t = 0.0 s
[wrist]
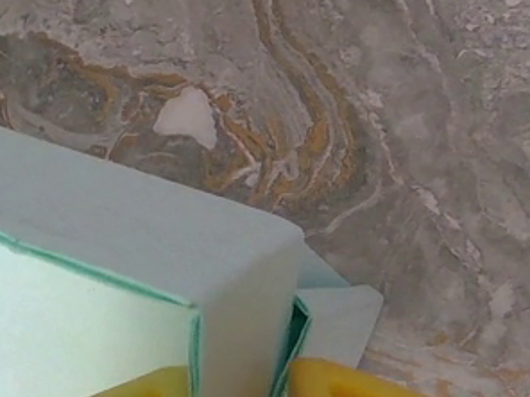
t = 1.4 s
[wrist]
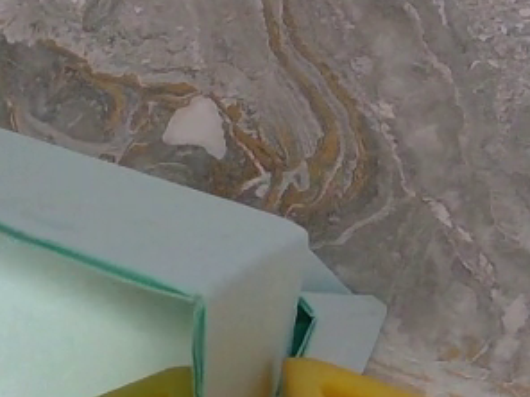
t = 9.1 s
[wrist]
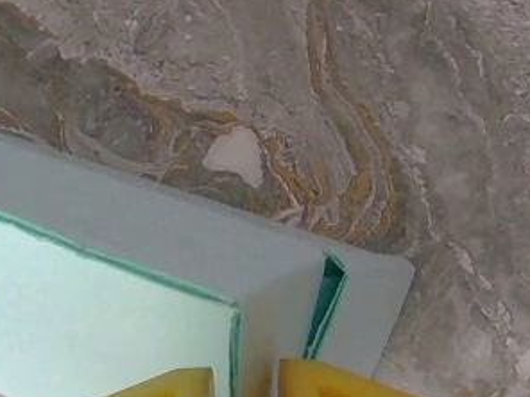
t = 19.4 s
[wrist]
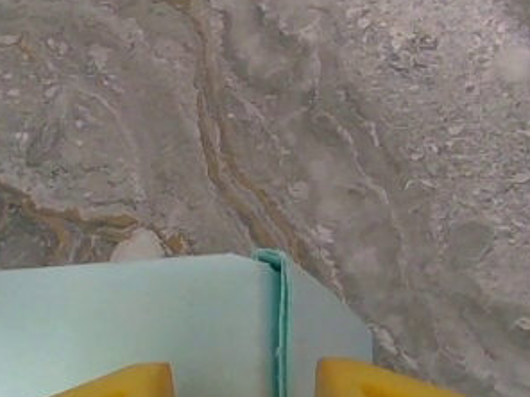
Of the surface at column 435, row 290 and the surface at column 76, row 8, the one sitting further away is the surface at column 76, row 8.
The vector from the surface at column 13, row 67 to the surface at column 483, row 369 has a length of 18.6 cm.
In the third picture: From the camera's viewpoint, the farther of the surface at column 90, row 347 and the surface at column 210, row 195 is the surface at column 210, row 195.
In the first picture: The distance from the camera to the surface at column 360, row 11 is 21.0 cm.
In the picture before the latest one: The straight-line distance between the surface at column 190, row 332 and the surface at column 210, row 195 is 12.7 cm.
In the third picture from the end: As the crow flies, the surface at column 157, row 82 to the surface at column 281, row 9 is 4.7 cm.
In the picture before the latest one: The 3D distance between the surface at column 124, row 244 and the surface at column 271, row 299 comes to 2.6 cm.
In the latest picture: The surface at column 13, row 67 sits 25.0 cm from the camera.
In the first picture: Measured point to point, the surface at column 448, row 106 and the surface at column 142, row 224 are 12.6 cm apart.
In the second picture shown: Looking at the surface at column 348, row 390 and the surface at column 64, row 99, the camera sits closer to the surface at column 348, row 390.
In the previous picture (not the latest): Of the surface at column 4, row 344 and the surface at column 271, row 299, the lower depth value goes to the surface at column 271, row 299.
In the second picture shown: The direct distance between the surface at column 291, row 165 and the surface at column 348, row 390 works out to 12.8 cm.
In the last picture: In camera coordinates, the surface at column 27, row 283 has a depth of 11.0 cm.
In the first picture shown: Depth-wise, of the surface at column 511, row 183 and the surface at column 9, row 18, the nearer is the surface at column 511, row 183.
